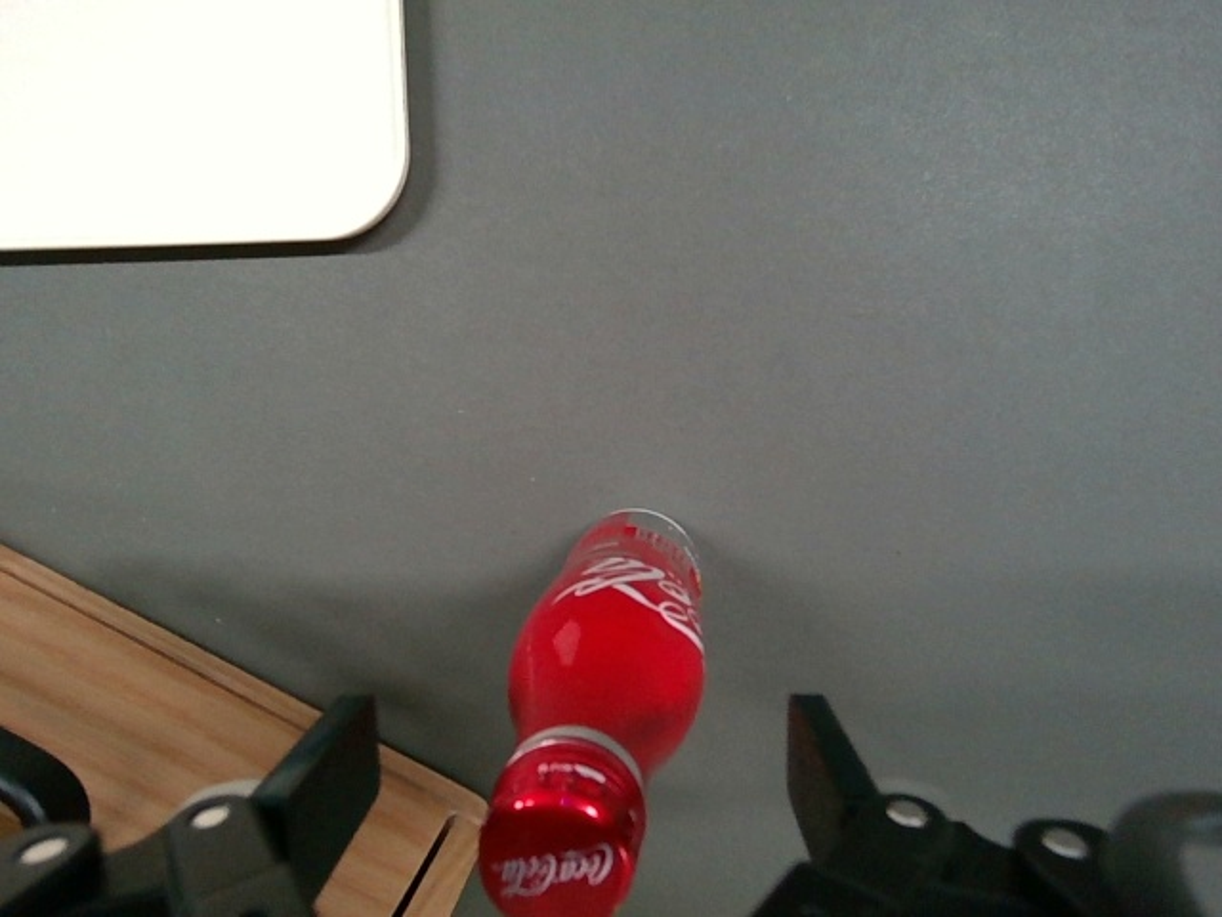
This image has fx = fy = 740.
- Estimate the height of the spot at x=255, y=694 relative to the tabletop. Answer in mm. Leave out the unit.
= 26
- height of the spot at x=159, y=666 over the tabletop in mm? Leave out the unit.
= 35
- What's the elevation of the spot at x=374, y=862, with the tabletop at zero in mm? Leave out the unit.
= 73
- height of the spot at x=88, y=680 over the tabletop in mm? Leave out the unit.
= 60
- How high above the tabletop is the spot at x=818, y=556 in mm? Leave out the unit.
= 0
